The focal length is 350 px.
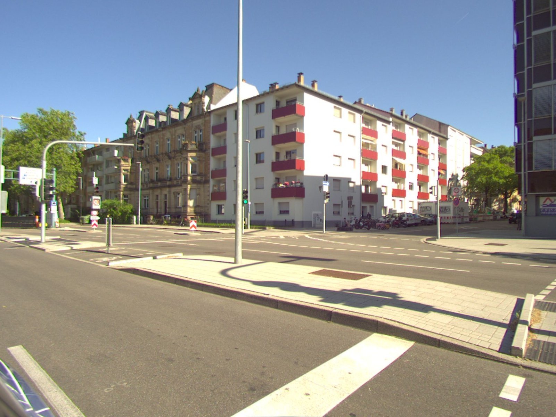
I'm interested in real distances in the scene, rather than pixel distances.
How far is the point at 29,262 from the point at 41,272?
301 centimetres

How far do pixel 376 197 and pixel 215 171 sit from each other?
2109cm

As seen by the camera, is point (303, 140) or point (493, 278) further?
point (303, 140)

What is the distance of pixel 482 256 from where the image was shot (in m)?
13.4

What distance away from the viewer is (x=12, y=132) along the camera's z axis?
204 feet

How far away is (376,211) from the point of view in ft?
149

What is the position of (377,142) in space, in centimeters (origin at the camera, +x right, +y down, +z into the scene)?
(1337, -858, 4581)

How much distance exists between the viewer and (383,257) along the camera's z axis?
1263 centimetres

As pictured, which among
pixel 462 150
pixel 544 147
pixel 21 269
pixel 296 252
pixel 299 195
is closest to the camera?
pixel 21 269

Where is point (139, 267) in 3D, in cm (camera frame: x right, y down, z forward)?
(-379, 157, 965)

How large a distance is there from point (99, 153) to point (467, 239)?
67462 millimetres

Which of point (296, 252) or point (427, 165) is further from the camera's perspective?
point (427, 165)

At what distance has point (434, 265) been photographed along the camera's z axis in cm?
1026

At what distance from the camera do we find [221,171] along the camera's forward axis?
44879mm

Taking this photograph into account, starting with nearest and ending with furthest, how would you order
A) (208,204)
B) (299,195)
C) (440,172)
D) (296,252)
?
(296,252) < (299,195) < (208,204) < (440,172)

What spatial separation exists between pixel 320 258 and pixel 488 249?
9034 millimetres

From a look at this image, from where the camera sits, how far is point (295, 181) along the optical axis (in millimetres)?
36682

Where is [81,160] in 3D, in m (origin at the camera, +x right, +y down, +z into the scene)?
(-41.77, -9.95, 75.33)

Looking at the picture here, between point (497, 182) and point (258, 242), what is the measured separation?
52431mm

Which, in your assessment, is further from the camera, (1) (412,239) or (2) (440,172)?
(2) (440,172)

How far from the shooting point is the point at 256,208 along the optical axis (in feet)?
128

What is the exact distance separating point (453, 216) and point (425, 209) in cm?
385

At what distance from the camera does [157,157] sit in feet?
175
